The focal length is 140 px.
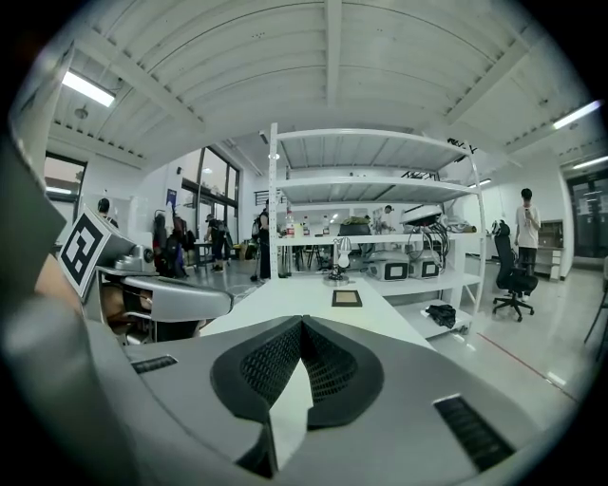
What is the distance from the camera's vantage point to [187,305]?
10.1 cm

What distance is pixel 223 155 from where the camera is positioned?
468.5 centimetres

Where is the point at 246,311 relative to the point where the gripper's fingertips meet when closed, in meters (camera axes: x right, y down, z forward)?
(-0.200, 0.198, 0.361)

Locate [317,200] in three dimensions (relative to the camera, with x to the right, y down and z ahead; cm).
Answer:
(14.7, -44.6, 149.6)

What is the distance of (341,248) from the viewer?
0.595 meters

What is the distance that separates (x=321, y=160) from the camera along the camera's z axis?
1.391 meters

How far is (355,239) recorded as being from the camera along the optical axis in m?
0.923

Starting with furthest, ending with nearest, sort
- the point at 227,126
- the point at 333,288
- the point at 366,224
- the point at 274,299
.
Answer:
1. the point at 227,126
2. the point at 366,224
3. the point at 333,288
4. the point at 274,299

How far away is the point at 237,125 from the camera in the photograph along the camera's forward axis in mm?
1580

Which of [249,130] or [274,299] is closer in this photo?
[274,299]

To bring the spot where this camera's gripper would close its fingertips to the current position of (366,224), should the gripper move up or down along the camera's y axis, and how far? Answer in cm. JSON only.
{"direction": "up", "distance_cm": 21.3}

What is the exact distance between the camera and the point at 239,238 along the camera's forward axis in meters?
5.730

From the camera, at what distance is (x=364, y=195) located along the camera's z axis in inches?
51.08

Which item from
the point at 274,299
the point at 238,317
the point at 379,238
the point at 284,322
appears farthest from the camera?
the point at 379,238

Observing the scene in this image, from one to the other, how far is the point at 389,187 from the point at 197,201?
5.056 meters

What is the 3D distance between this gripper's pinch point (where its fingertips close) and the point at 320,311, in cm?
41.0

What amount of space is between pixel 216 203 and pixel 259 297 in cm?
549.9

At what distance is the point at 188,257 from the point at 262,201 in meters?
3.720

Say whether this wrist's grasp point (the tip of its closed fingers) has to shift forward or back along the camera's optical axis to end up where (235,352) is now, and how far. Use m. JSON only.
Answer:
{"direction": "back", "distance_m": 0.057}

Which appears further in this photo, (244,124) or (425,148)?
(244,124)

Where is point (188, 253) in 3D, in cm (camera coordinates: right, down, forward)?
(-309.6, 31.2, 323.5)

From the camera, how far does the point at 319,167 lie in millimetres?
1539

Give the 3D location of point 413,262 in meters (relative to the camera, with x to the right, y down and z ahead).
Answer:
(0.958, 0.177, 1.070)

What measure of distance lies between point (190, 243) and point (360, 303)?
4.022 metres

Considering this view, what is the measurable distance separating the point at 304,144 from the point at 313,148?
0.362ft

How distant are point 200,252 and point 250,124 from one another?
3.600m

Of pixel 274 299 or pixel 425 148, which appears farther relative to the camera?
pixel 425 148
